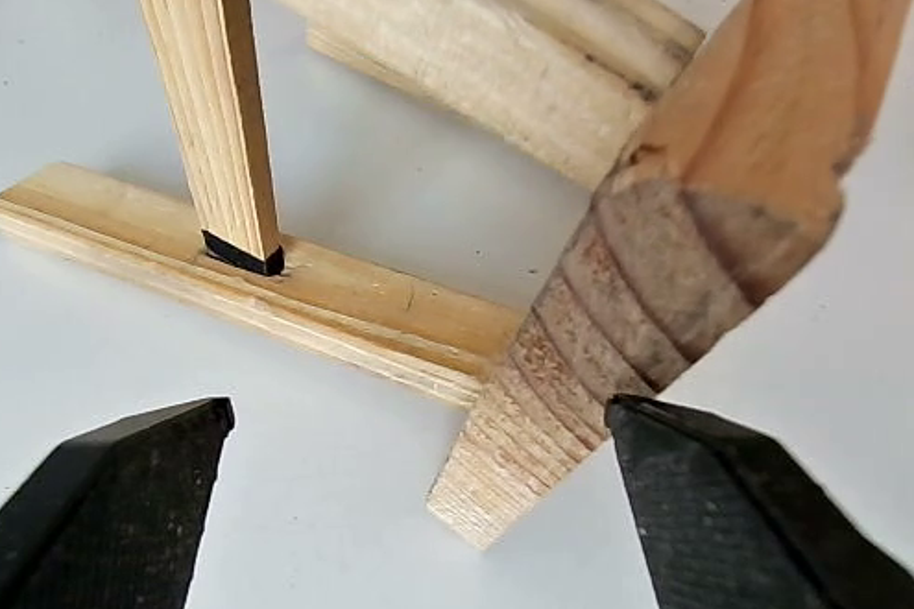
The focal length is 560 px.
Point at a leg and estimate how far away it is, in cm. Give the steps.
Location: (721, 200)
Endpoints: (622, 157), (785, 281)
Size in the image = √((785 - 622)² + (281 - 157)²) = 205 px
Physical size ≈ 2.5 cm
Depth = focal length × physical size / size in the image = 560 × 2.5 / 205 = 6.8 cm
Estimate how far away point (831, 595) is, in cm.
5.3
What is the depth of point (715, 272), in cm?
7.1
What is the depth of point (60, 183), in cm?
23.7
